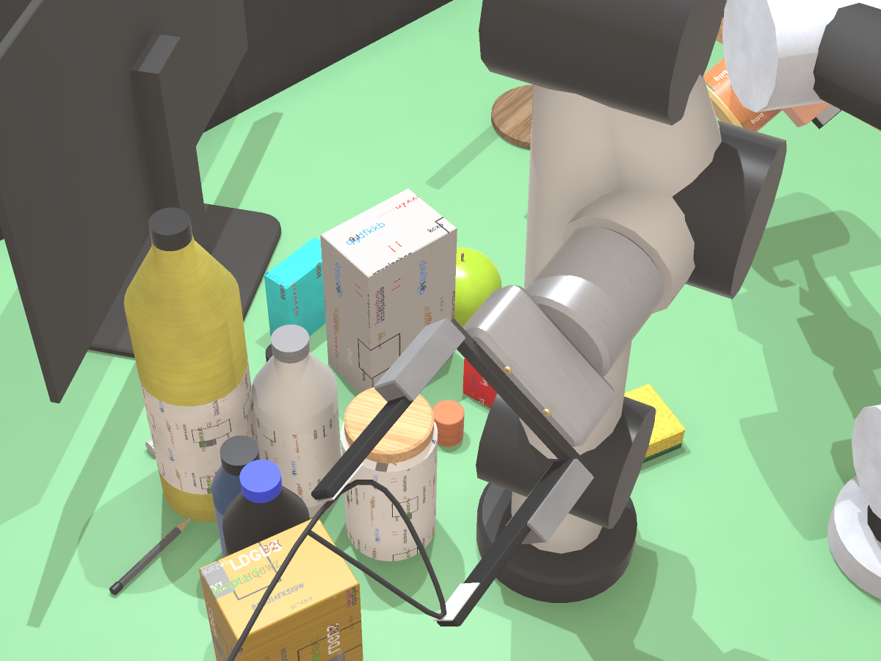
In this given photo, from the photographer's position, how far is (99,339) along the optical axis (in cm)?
135.7

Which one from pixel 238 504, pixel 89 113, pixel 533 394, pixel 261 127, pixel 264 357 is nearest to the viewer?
pixel 533 394

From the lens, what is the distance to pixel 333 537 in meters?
1.215

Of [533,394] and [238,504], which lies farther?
[238,504]

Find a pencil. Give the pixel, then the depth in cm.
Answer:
[147, 558], 118.9 cm

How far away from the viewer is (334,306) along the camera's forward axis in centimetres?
127.8

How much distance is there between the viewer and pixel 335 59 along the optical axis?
5.514ft

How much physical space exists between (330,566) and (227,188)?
2.106 ft

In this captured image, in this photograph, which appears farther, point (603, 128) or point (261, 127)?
point (261, 127)

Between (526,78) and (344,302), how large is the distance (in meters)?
0.485

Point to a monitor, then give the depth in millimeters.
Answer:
(112, 161), 1202 millimeters

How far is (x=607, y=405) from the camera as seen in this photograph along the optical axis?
822 mm

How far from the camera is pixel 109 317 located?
137.7 centimetres

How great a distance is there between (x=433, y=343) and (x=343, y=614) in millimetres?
300

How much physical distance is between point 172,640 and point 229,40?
0.632 metres

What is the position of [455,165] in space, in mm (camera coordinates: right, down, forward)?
(17, -182, 1557)

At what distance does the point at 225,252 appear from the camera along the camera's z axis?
144.2 centimetres

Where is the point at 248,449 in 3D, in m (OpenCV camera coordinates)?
(-0.149, 0.092, 1.096)

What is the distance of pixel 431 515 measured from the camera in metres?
1.181
